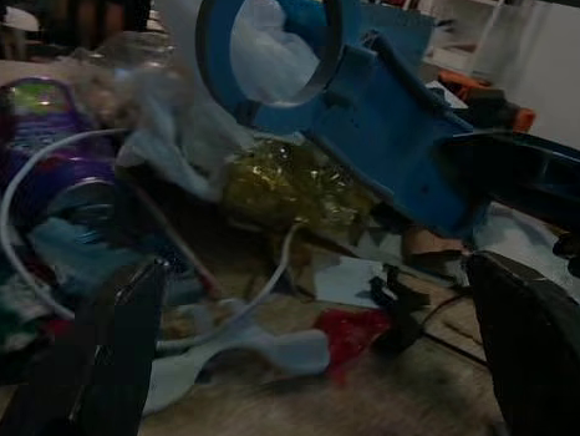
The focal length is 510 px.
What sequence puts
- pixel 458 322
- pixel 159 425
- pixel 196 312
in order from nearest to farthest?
pixel 159 425 < pixel 196 312 < pixel 458 322

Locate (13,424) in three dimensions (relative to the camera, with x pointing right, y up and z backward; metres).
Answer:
(-0.035, -0.026, -0.064)

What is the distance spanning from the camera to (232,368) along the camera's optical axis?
9.72 inches

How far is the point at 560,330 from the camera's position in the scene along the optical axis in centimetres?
7.7

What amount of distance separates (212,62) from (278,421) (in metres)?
0.156

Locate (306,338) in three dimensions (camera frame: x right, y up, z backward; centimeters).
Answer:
(0.8, -6.0, -25.8)

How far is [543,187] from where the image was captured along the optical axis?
20.4 centimetres

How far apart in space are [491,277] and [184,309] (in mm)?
194

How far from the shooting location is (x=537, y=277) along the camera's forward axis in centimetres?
9.2

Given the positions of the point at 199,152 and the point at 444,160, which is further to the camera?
the point at 199,152

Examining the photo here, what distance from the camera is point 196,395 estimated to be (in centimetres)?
22.8

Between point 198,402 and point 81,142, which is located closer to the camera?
point 198,402

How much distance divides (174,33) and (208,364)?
0.647 feet

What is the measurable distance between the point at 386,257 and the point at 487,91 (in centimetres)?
22.3

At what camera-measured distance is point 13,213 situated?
27.2 cm

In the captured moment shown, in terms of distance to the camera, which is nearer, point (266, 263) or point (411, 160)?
point (411, 160)

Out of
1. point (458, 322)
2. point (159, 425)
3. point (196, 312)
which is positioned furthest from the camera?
point (458, 322)

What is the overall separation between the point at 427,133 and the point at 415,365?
0.132m

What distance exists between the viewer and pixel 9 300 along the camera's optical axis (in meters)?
0.224

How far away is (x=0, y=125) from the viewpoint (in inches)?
12.05

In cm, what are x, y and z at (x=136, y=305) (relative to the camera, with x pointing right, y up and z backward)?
(-2.8, -1.6, -9.2)

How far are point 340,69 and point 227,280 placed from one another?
0.515 ft

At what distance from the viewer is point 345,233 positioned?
0.348 m
